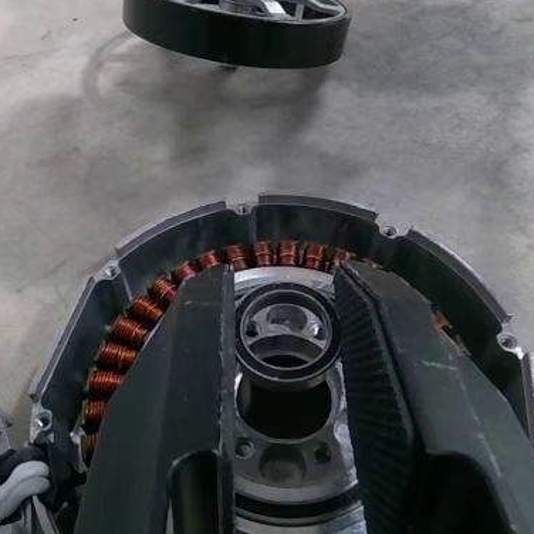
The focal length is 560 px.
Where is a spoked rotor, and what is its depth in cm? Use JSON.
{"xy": [235, 17], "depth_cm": 17.3}
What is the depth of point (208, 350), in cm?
7.3
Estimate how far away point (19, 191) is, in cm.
17.8
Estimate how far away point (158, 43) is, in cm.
18.5
